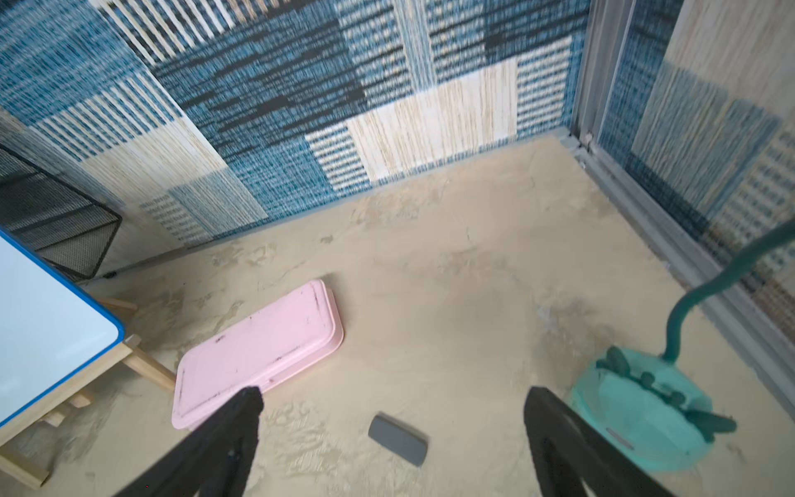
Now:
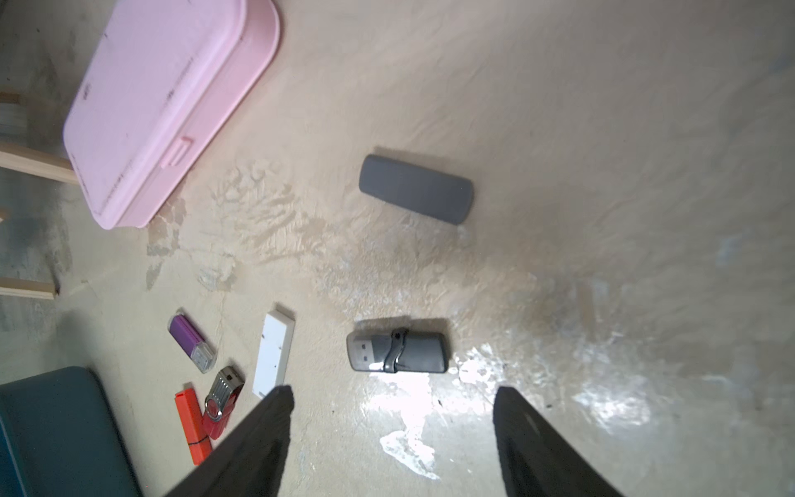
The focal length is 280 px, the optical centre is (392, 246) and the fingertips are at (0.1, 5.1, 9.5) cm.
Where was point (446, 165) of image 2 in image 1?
[414, 430]
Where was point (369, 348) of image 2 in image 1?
out of view
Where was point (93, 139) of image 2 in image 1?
[208, 365]
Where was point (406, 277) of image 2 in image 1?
out of view
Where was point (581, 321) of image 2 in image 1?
out of view
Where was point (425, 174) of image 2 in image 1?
[403, 433]
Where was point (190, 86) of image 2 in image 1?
[291, 357]
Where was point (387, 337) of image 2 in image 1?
out of view
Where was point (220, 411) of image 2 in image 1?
out of view
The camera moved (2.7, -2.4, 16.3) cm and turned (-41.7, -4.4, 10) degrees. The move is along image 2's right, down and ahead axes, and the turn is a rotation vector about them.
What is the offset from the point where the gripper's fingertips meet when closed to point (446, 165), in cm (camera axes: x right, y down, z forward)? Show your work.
Match in image 1: (414, 430)
Lens distortion: small, but non-square pixels can throw off triangulation
Depth ≈ 12.8 cm
Right of the camera ≈ 2.4 cm
Down from the camera ≈ -3.5 cm
From the fingertips = (right, down, depth) - fingertips = (2.4, -3.5, 12.8) - (0.1, 5.1, 9.5) = (2.3, -8.6, 3.3) cm
Between the fingers? no
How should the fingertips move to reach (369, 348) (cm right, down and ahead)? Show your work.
Match in image 1: out of view, so can't triangulate
Depth ≈ 14.7 cm
Right of the camera ≈ -1.2 cm
Down from the camera ≈ 5.0 cm
From the fingertips = (right, down, depth) - fingertips = (-1.2, 5.0, 14.7) - (0.1, 5.1, 9.5) = (-1.3, -0.1, 5.2) cm
Between the fingers? no
